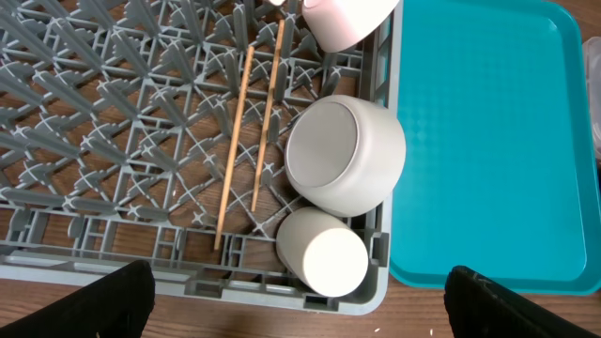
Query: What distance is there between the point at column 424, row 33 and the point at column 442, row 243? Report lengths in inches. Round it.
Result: Around 11 in
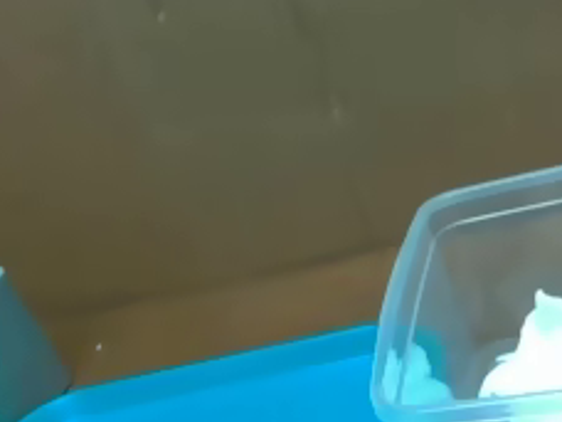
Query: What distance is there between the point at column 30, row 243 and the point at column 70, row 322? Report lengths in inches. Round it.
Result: Around 3 in
